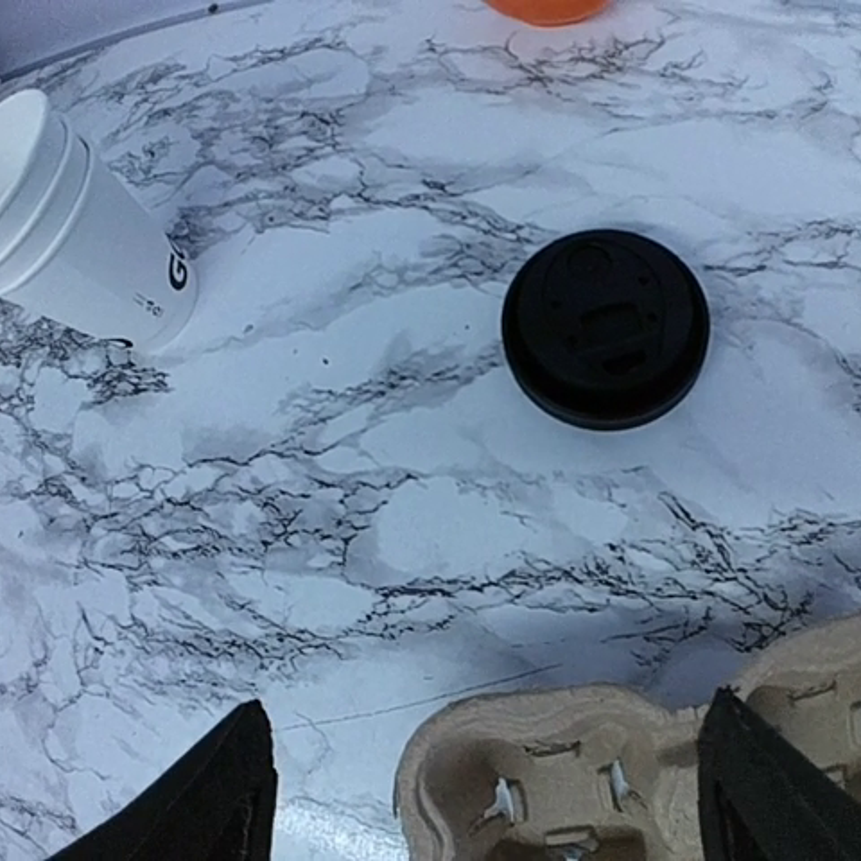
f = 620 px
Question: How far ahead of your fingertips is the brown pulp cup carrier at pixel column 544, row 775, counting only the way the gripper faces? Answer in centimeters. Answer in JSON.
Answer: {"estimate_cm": 7.7}

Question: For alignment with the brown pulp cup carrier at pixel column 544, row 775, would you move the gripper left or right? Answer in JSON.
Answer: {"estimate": "right"}

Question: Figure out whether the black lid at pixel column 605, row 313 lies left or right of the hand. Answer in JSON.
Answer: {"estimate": "right"}

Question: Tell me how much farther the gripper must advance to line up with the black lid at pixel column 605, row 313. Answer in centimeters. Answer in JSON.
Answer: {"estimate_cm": 18.0}

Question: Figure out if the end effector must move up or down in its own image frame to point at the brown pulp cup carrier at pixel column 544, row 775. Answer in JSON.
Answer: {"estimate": "down"}

